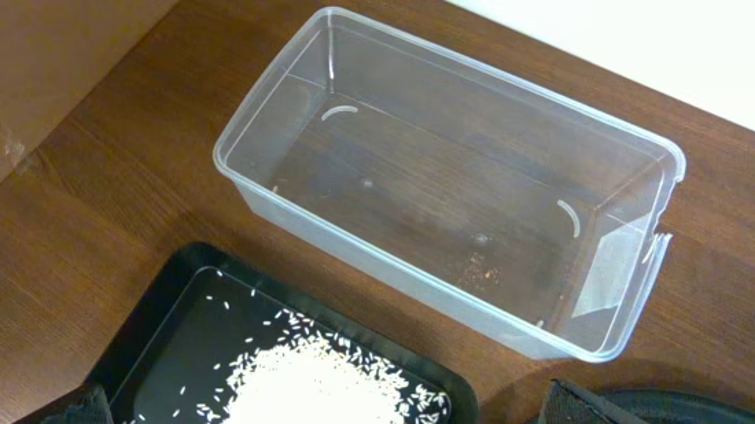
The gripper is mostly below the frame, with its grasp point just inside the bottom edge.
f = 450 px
Query: How far does the TCP still need to travel forward to reach the level of the black tray at (x=183, y=334)? Answer in cm. Leave out the unit.
Result: 24.4
Query: Is the black tray at (x=183, y=334) on the left or right of the gripper as seen in the photo?
Result: left
